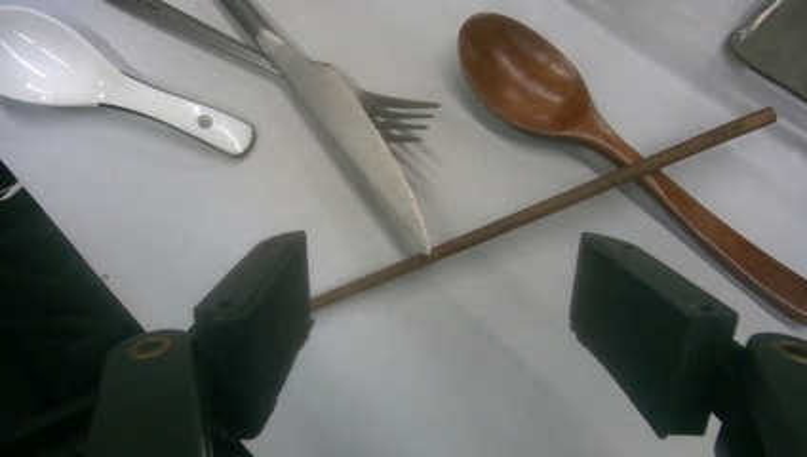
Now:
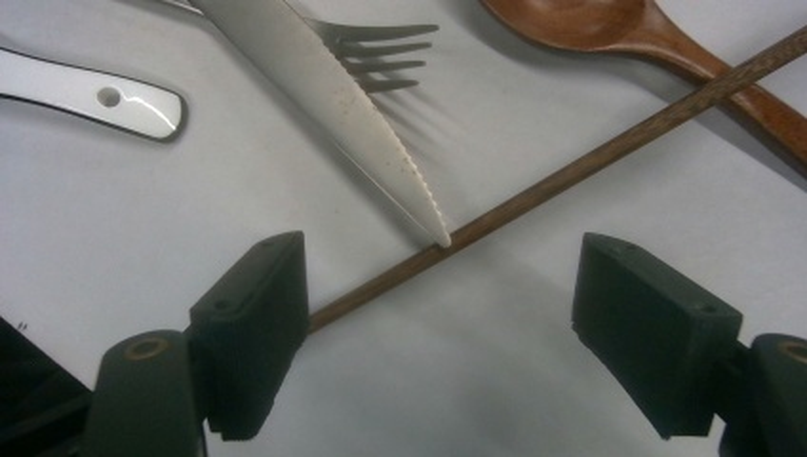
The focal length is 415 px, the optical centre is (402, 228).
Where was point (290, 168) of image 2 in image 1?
[322, 188]
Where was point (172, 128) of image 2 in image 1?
[240, 149]
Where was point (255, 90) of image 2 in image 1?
[306, 130]
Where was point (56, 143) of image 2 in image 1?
[157, 148]
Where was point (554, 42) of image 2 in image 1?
[522, 125]
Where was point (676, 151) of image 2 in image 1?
[605, 212]
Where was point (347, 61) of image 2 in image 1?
[375, 119]
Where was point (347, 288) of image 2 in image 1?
[351, 280]
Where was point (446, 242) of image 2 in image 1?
[427, 253]
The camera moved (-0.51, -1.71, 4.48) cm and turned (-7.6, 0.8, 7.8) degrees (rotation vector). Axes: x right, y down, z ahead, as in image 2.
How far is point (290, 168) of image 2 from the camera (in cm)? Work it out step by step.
Same point in image 1: (322, 188)
Lens distortion: small
Corrected for the turn = (322, 188) rotated by (7.6, -0.8, -7.8) degrees = (306, 143)
Parallax in y = 143 - 168 = -25 px
Pixels from centre = 143 - 228 = -85 px
Depth = (focal length * move down - pixels from centre * move ahead) / parallax = (415 * (-1.71) - (-85) * 4.48) / (-25) = (-709.65 - (-380.8)) / (-25) = -328.85 / (-25) = 13.2 cm
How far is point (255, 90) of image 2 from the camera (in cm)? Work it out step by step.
Same point in image 1: (306, 130)
Lens distortion: small
Corrected for the turn = (306, 130) rotated by (7.6, -0.8, -7.8) degrees = (279, 85)
Parallax in x = 279 - 255 = 24 px
Pixels from centre = 279 - 402 = -123 px
Depth = (focal length * move right - pixels from centre * move ahead) / parallax = (415 * (-0.51) - (-123) * 4.48) / 24 = (-211.65 - (-551.04)) / 24 = 339.39 / 24 = 14.1 cm
